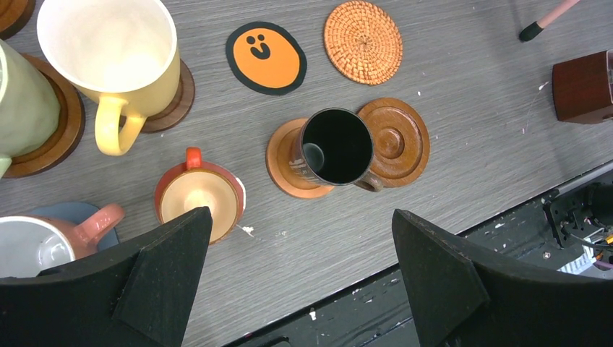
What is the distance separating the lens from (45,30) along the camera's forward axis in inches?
7.62

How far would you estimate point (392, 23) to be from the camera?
39.8 cm

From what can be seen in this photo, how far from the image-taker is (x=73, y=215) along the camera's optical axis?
0.902 feet

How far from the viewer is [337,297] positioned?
349 mm

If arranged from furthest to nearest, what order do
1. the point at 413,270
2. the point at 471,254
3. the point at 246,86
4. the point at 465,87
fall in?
the point at 465,87, the point at 246,86, the point at 413,270, the point at 471,254

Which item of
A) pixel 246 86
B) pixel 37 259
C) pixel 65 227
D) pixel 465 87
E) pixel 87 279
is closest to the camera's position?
pixel 87 279

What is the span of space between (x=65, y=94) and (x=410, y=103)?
0.372 meters

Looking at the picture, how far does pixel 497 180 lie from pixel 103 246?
0.482 m

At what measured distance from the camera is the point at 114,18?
235 mm

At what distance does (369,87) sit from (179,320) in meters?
0.339

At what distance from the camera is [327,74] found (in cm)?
36.9

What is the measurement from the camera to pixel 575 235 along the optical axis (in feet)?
1.479

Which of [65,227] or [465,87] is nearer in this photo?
[65,227]

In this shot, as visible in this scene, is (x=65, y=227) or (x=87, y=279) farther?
(x=65, y=227)

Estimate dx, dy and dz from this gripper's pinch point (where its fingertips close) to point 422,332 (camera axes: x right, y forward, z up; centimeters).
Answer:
(4.5, -3.8, -3.9)

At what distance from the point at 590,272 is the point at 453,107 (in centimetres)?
33.9

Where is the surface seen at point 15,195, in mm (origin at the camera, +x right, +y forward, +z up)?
(-251, 267, -18)

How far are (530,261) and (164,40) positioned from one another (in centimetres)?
51.9

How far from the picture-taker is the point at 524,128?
460 millimetres

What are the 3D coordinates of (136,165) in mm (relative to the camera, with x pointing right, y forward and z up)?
(-163, 298, 9)

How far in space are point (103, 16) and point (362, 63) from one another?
0.872ft

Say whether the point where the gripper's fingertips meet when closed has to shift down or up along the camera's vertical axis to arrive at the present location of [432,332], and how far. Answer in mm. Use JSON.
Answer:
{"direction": "down", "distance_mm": 34}

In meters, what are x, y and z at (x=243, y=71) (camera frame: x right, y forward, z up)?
(-0.068, 0.336, 0.111)

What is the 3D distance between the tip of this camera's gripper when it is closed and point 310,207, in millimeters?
199

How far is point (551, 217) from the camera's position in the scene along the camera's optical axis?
44.9cm

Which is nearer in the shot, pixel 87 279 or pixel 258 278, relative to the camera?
pixel 87 279

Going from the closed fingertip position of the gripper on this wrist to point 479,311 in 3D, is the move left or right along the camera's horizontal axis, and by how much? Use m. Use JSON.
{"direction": "right", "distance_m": 0.045}
